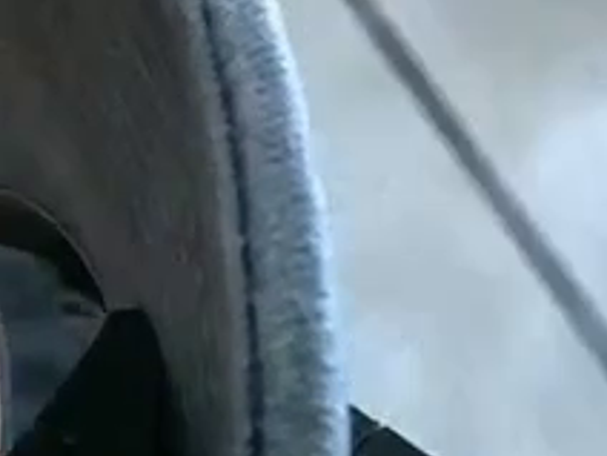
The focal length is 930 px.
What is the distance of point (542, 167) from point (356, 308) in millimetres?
629

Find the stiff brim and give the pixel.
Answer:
[198, 359]

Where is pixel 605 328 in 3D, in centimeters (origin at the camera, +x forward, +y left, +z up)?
(199.9, -57.5, -19.4)

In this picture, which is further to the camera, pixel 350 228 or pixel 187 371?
pixel 350 228

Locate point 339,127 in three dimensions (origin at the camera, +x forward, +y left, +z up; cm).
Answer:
(180.6, -6.0, 19.1)

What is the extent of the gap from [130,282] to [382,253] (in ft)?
5.407

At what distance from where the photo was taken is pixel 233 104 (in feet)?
0.240

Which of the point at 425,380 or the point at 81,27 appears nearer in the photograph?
the point at 81,27

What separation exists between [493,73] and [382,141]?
0.394 metres

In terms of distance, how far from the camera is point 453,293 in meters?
1.813

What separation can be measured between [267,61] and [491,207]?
1909mm

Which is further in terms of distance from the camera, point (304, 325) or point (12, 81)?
point (12, 81)

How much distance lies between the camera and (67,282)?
13.6cm

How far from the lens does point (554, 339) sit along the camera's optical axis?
1.911m

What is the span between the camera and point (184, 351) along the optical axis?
3.33 inches

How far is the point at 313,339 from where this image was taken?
6.7cm

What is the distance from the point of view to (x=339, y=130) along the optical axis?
1803mm

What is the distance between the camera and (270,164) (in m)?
0.072
